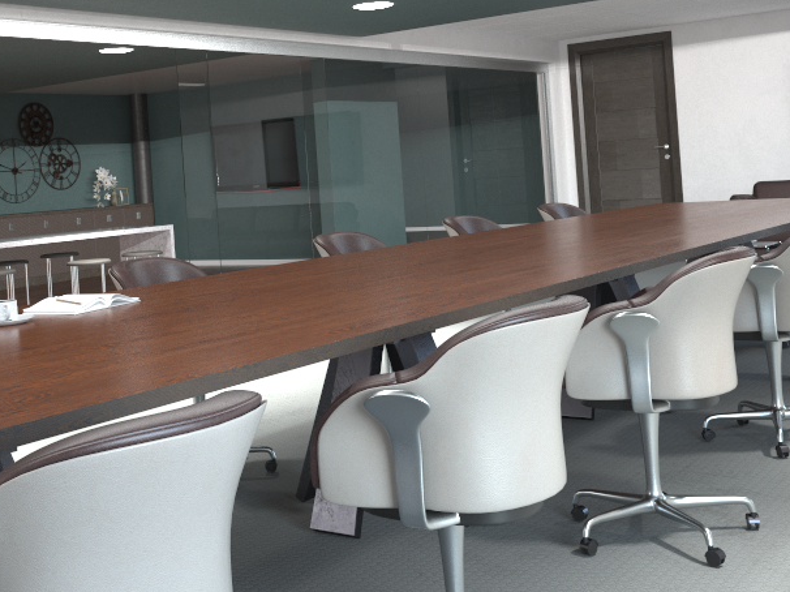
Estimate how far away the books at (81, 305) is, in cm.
312.4
